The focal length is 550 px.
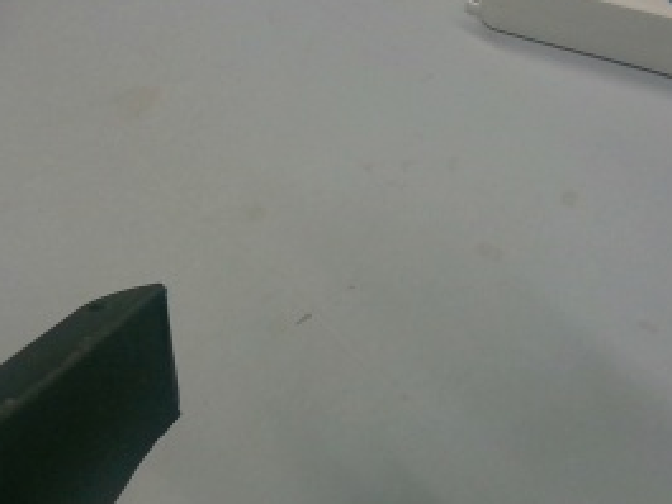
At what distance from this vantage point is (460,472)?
152 mm

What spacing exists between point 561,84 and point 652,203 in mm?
75

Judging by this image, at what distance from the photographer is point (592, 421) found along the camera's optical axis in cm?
15.7

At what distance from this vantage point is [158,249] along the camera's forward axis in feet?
0.679

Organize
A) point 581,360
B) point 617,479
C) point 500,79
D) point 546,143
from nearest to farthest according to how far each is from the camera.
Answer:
1. point 617,479
2. point 581,360
3. point 546,143
4. point 500,79

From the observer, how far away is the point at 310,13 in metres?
0.289

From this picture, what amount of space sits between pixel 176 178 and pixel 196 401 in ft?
0.313

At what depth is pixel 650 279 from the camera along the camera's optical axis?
184 millimetres

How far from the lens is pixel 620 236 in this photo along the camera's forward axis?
19.6cm

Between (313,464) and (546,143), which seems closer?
(313,464)

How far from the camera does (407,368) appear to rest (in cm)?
17.2

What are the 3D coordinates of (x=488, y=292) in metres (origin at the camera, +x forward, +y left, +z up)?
(0.186, -0.053, -0.014)

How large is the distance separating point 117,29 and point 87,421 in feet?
0.873

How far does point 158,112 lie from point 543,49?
0.599ft

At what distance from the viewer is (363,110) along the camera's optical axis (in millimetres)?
244

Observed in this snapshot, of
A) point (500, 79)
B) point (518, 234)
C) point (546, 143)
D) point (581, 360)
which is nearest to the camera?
point (581, 360)

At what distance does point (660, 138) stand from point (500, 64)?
0.262 feet

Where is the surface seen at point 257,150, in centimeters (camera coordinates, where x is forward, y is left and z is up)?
(23.3, 3.2, 4.2)

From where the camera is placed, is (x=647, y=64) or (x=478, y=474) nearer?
(x=478, y=474)

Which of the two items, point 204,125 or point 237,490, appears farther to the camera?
point 204,125

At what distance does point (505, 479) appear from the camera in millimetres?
150

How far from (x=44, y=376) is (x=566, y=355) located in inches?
5.92

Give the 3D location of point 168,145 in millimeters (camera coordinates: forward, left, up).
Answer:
(238, 69, 44)
